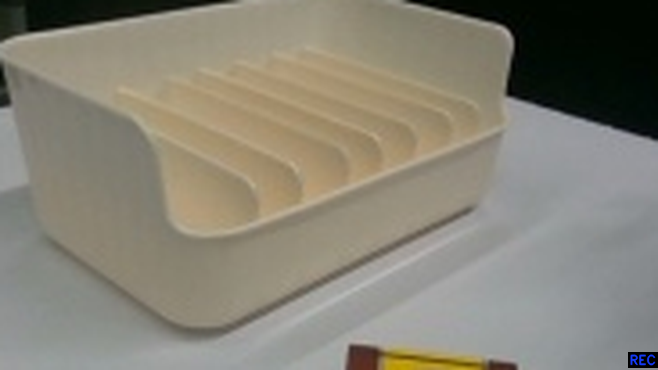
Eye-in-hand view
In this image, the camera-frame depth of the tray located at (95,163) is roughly 0.298 meters.
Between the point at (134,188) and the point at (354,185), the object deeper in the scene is the point at (354,185).
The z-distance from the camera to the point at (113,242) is 0.311 meters.
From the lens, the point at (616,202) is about 0.462 meters away.
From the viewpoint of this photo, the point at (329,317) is 0.328 meters away.
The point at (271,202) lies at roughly 0.319 meters from the camera.
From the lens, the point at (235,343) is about 0.306 meters away.
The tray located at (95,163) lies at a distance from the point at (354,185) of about 0.106 meters.
